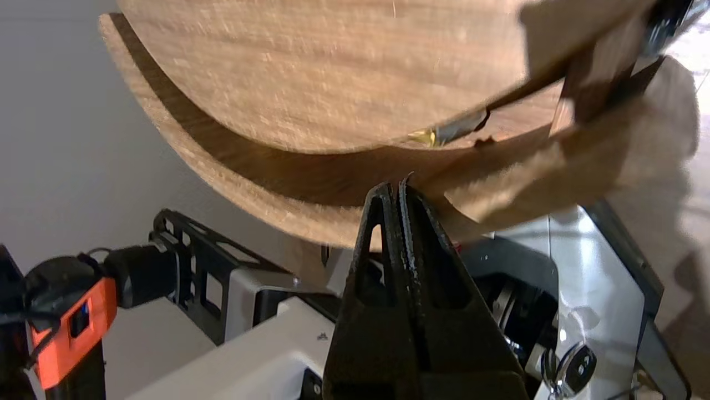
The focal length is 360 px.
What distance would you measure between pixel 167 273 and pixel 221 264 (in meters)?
0.101

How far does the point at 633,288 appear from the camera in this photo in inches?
17.02

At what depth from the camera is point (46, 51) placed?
60.9 centimetres

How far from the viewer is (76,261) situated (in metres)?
0.424

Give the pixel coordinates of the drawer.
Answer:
(183, 142)

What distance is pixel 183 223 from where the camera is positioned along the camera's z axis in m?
0.506

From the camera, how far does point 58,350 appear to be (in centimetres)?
38.5

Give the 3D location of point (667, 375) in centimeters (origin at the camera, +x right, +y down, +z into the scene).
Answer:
(41.6, 23.6, 47.0)

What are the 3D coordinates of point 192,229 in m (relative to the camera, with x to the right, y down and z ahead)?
(-0.234, 0.041, 0.494)

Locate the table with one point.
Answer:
[304, 72]

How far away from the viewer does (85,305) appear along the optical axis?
1.327 feet

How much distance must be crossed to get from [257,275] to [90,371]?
0.787 ft

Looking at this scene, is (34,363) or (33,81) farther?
(33,81)

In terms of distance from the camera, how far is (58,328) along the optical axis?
0.381 m

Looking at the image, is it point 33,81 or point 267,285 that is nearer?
point 267,285

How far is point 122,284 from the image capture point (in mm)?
443

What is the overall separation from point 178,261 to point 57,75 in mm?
443

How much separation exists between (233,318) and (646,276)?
0.519 meters
